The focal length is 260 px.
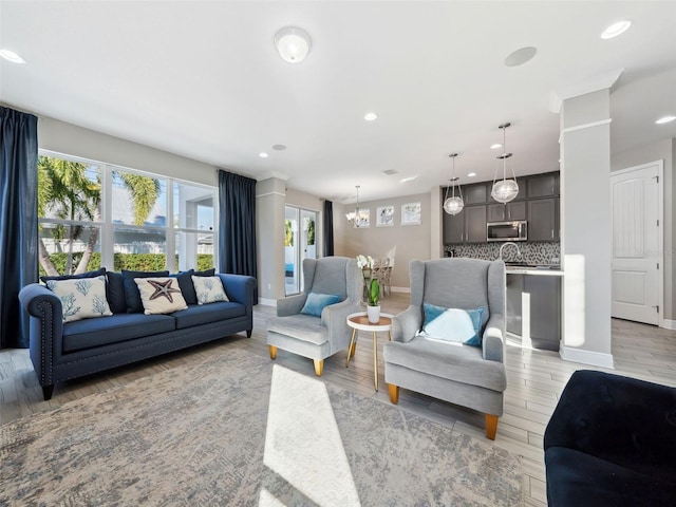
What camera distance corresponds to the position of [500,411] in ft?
5.00

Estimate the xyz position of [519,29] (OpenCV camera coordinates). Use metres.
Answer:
(1.34, -1.66, 1.93)

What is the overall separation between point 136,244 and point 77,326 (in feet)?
7.02

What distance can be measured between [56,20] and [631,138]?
6636mm

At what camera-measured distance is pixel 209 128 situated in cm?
348

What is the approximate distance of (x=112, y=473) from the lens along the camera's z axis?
52.2 inches

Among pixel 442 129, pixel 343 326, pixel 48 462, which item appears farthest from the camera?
pixel 442 129

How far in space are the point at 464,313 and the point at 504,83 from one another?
2.30m

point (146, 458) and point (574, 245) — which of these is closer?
point (146, 458)

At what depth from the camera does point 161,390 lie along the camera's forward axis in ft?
6.98

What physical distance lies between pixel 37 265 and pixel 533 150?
23.2ft

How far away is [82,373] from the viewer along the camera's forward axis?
2160 mm

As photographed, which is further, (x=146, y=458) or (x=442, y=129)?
(x=442, y=129)

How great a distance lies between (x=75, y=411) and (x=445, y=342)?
2.72 m

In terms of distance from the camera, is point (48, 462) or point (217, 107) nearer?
point (48, 462)

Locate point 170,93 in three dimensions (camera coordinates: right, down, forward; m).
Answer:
(-1.75, -1.67, 2.72)

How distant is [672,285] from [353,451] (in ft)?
17.5

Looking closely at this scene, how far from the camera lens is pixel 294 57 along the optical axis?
206 centimetres

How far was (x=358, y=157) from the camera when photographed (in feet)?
15.1

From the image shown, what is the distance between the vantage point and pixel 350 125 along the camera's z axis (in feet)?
11.2

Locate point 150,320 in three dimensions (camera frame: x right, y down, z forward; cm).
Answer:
(-186, 67, 258)

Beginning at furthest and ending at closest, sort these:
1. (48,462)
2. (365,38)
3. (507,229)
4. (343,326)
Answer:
(507,229)
(343,326)
(365,38)
(48,462)

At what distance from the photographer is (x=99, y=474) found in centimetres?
132
